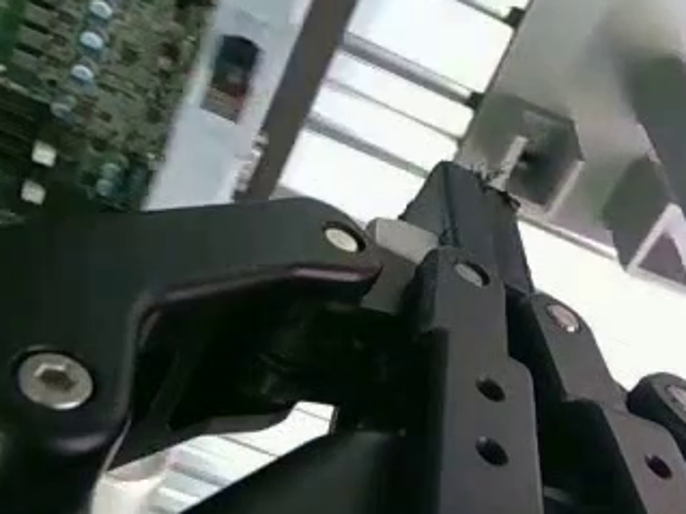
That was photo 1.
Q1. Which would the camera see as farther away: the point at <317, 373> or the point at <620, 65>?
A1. the point at <620, 65>

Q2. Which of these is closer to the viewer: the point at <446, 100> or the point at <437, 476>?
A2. the point at <437, 476>

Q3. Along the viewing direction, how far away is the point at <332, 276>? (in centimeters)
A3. ~10.7cm

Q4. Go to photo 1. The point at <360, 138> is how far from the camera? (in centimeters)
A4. ~38.0cm

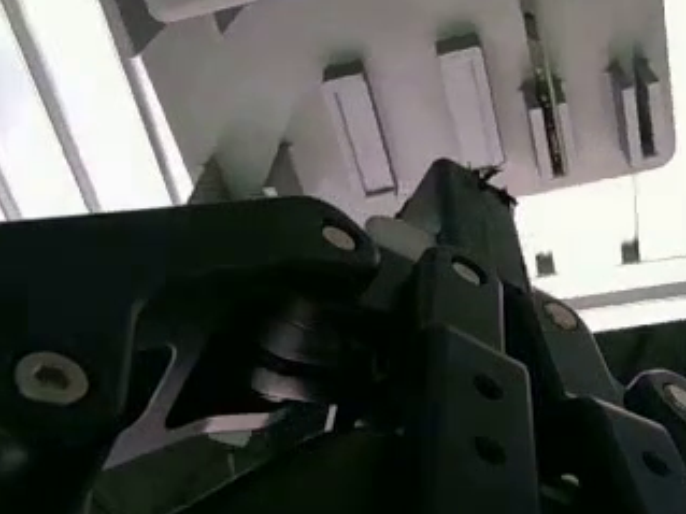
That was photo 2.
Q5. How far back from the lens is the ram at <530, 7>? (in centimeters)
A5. ~32.9cm

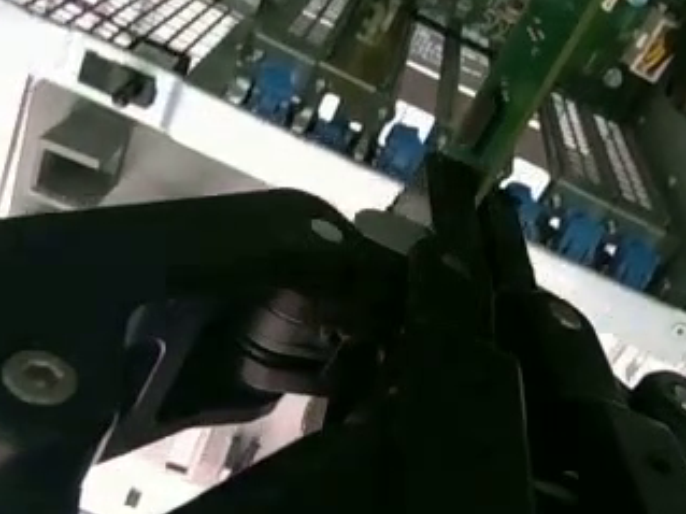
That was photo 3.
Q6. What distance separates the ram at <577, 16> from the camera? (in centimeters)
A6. ~15.0cm

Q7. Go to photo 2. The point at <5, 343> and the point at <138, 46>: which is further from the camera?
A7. the point at <138, 46>

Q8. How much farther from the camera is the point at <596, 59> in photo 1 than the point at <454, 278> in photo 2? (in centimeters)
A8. 23.0cm

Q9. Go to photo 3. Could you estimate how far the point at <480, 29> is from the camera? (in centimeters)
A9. ~35.0cm

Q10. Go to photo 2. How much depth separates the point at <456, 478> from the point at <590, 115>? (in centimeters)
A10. ~27.2cm

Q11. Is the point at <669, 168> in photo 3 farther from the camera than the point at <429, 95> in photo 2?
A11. no

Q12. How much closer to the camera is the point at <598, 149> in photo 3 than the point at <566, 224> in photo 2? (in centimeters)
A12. 7.7cm

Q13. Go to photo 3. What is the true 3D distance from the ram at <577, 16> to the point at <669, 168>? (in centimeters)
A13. ~16.9cm

